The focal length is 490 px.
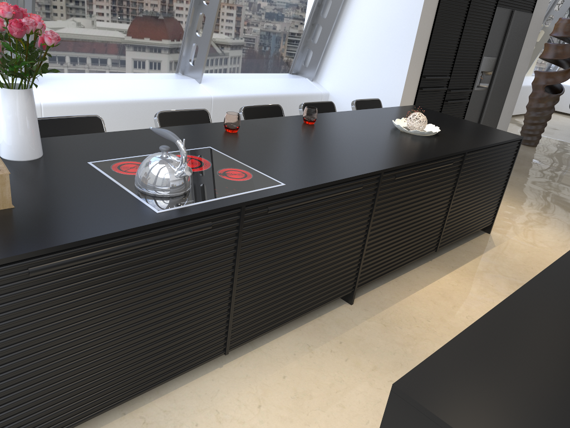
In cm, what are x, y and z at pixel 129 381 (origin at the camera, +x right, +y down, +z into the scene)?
(-60, 64, 190)

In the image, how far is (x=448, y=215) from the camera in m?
3.43

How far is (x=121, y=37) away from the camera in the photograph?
432 cm

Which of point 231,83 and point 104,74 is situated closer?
point 104,74

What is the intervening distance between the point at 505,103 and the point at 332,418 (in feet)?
19.7

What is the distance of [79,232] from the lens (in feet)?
5.10

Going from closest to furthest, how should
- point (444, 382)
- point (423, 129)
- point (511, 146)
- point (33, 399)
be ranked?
1. point (444, 382)
2. point (33, 399)
3. point (423, 129)
4. point (511, 146)

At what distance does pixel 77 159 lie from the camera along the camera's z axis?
211 centimetres

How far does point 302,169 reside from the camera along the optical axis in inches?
94.5

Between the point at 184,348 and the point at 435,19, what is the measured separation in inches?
168

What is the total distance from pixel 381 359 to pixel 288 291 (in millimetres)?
607

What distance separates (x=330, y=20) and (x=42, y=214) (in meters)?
4.57

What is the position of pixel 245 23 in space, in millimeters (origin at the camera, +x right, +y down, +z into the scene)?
(-408, -1950, 5063)

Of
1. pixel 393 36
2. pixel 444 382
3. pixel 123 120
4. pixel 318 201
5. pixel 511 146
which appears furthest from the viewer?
pixel 393 36

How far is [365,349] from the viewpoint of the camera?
2.57 metres

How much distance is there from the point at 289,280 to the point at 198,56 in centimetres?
307

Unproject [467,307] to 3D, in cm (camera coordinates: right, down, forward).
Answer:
(114, 58, 309)

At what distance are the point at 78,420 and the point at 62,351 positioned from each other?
0.34 m

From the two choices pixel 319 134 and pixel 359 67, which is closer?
pixel 319 134

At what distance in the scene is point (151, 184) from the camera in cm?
187

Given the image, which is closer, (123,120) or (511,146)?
(511,146)

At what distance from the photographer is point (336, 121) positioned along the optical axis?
3440 mm

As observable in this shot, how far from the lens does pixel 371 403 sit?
223 centimetres
